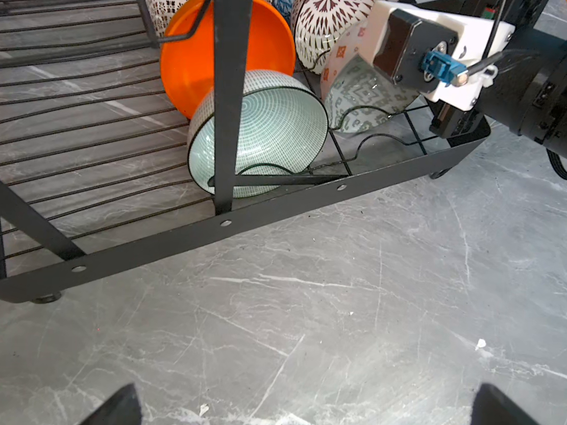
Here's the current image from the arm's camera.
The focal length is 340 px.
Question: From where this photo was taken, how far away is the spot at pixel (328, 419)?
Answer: roughly 272 millimetres

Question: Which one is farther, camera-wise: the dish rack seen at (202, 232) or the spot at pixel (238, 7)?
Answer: the dish rack seen at (202, 232)

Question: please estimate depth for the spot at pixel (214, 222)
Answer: roughly 253 millimetres

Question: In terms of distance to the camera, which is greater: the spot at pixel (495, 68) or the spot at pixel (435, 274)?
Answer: the spot at pixel (435, 274)

